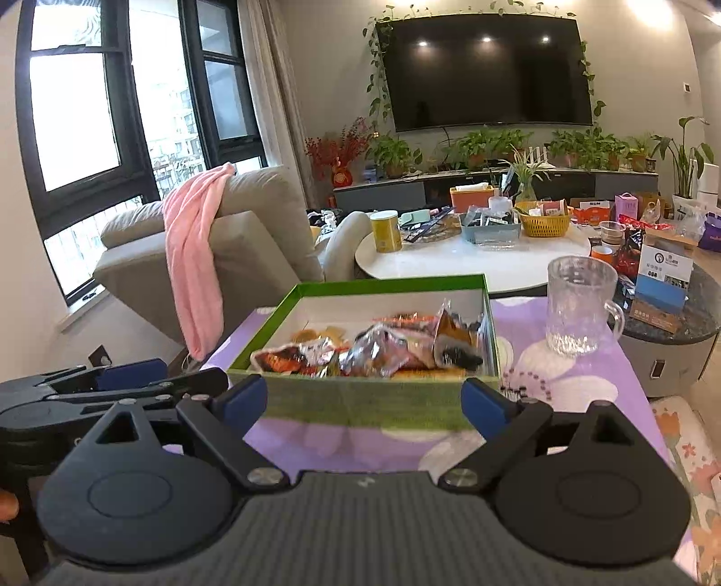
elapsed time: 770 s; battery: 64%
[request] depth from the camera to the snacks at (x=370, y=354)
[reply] ~0.32 meters
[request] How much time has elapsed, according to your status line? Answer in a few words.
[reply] 770 s
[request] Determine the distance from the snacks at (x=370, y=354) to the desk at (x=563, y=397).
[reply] ~0.21 meters
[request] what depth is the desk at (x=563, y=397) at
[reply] ~0.29 meters
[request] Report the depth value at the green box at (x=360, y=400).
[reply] ~0.30 meters
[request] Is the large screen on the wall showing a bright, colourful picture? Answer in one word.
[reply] No
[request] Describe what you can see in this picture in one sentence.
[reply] My dark gripper is in front of a table with a purple floral cloth, holding a green-edged box of wrapped items and a clear mug, in a living room with a recliner, plants and a wall-mounted screen.
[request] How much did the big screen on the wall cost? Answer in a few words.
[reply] Can't tell from the photo.
